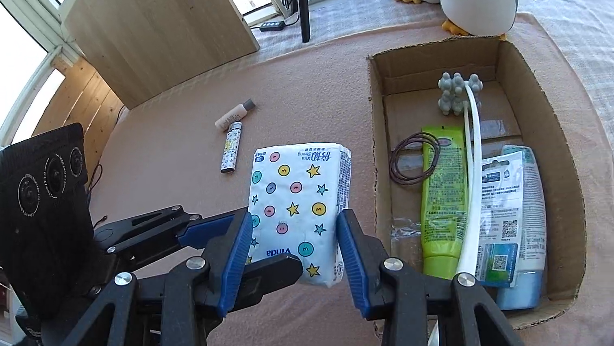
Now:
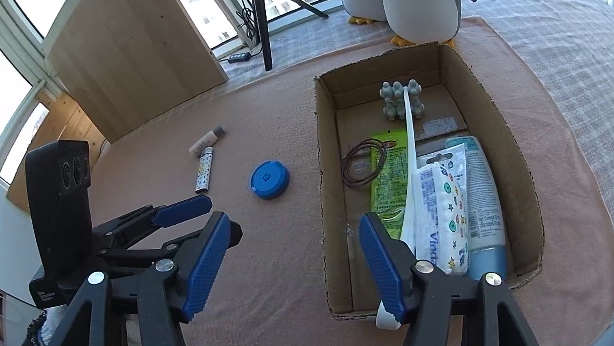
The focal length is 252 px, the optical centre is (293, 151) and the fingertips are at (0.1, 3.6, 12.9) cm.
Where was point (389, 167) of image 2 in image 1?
[443, 168]
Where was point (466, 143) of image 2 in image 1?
[523, 154]
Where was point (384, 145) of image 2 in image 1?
[438, 142]
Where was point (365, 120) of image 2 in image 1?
[416, 111]
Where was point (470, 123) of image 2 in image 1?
[524, 130]
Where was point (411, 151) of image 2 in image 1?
[476, 154]
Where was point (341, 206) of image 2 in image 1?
[388, 205]
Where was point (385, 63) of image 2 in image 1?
[442, 51]
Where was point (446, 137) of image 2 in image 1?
[500, 142]
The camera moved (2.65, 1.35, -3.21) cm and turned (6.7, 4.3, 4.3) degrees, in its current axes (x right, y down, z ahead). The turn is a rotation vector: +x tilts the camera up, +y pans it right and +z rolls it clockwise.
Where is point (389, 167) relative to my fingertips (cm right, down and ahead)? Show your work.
Match in image 1: (443, 168)
Lens distortion: too large to triangulate
Estimated depth ≈ 23.8 cm
Right of the camera ≈ 9.6 cm
Down from the camera ≈ 1.6 cm
Offset = (right, down, depth) - fingertips = (9.6, 1.6, 23.8) - (0.1, 3.6, 12.9) = (9.5, -2.0, 10.9) cm
Is that point where the fingertips would close? no
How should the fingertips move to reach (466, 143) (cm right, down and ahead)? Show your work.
Match in image 1: (523, 154)
Lens distortion: too large to triangulate
Estimated depth ≈ 18.7 cm
Right of the camera ≈ 15.6 cm
Down from the camera ≈ -0.7 cm
Offset = (right, down, depth) - fingertips = (15.6, -0.7, 18.7) - (0.1, 3.6, 12.9) = (15.5, -4.3, 5.8) cm
Is that point where the fingertips would close? no
